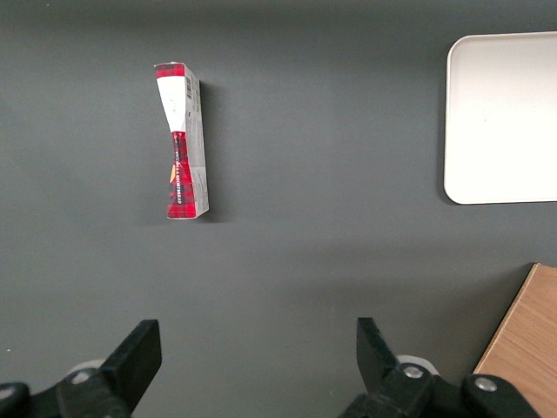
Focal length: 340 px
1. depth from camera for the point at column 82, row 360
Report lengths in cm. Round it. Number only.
62
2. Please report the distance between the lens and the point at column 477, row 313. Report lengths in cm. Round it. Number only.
59
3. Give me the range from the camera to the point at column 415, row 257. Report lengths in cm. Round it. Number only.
58
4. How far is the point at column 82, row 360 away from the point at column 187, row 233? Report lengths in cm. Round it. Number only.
31
